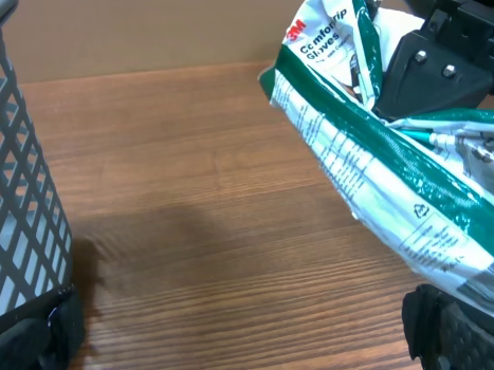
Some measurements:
<question>In which direction and by how much should the end effector translate sideways to align with the packet seen at [417, 190]?
Options: 4 inches to the left | 4 inches to the right</question>
<answer>4 inches to the right</answer>
<question>How much further along its pointing direction must the tool tip go to reach the level of the packet seen at [417, 190]?
Options: 8 inches | 1 inch | 4 inches | 2 inches</question>
<answer>4 inches</answer>
